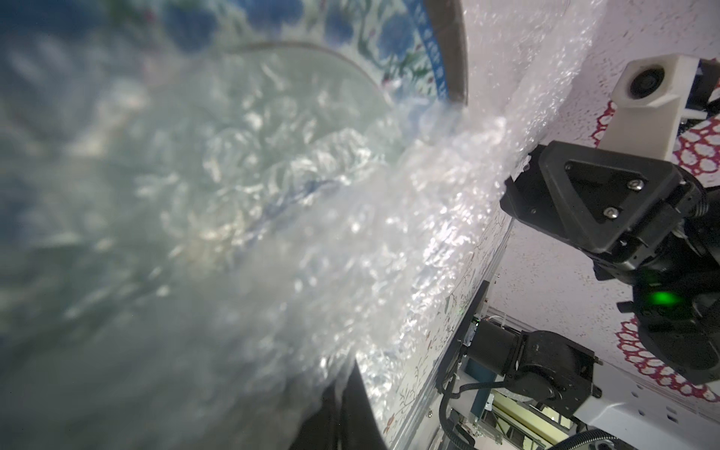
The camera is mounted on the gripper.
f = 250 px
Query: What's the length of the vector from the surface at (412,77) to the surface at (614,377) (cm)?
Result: 45.2
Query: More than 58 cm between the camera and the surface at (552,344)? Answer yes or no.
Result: No
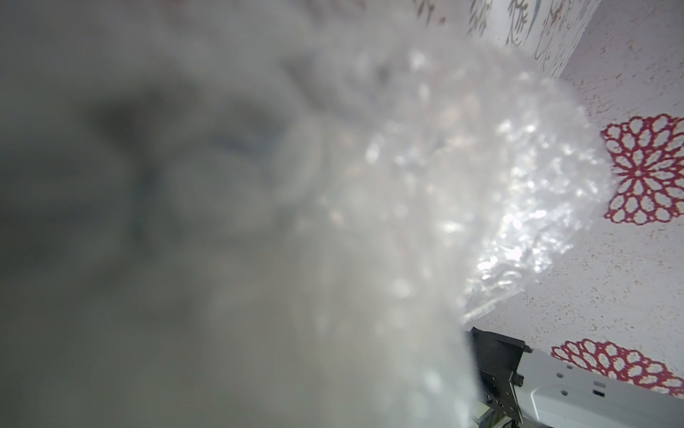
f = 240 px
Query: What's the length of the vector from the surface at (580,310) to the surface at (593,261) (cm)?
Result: 10.7
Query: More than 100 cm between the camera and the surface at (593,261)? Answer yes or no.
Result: No
